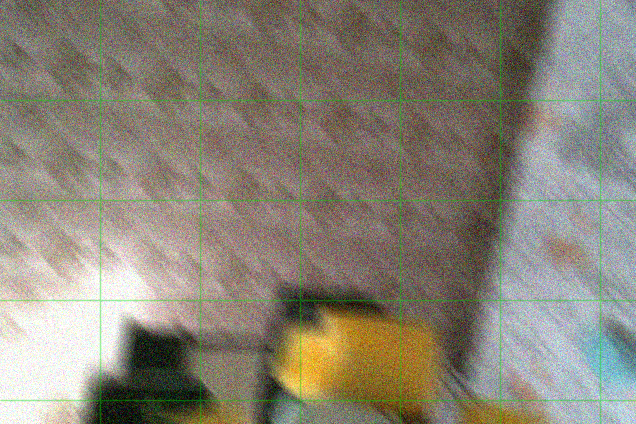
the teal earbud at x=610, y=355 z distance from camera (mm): 419
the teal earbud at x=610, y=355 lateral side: right
